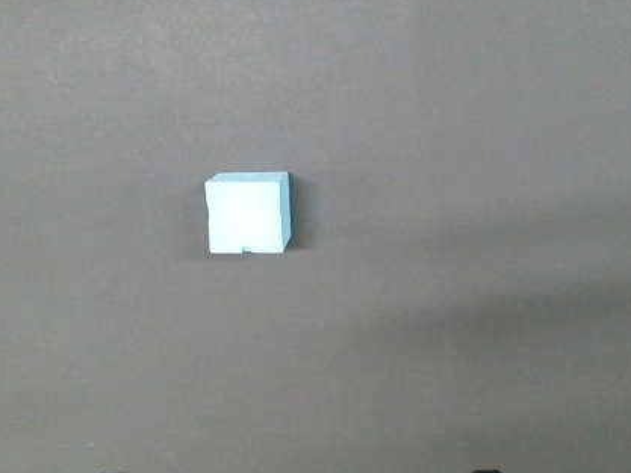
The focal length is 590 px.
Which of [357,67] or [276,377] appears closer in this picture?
[357,67]

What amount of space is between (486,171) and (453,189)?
0.032 metres

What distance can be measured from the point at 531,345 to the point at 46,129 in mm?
485

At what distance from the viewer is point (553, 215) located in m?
0.517

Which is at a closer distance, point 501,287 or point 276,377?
point 501,287

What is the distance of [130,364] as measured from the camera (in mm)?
578

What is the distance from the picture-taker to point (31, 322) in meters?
0.575

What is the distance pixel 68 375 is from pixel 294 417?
229 millimetres

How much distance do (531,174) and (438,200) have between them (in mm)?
84

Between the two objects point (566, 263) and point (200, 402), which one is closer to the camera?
point (566, 263)

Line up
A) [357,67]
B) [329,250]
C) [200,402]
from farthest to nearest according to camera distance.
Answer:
[200,402] → [329,250] → [357,67]

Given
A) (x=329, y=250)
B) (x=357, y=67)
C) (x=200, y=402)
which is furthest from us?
(x=200, y=402)

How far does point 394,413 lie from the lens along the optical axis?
0.569m

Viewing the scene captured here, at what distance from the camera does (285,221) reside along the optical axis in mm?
496

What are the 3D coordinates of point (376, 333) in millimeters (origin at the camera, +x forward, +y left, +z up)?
(553, -58, -93)

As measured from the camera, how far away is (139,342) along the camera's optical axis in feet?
1.877

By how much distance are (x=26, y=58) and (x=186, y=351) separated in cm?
29.4

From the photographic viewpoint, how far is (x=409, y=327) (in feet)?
1.802

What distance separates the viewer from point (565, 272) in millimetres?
527

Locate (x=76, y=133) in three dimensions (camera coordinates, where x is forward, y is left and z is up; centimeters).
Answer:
(53.4, 21.0, 8.9)

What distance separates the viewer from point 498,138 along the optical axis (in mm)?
508

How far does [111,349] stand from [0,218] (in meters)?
0.158

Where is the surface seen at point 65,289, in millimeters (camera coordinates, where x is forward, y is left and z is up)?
(565, 238, -51)
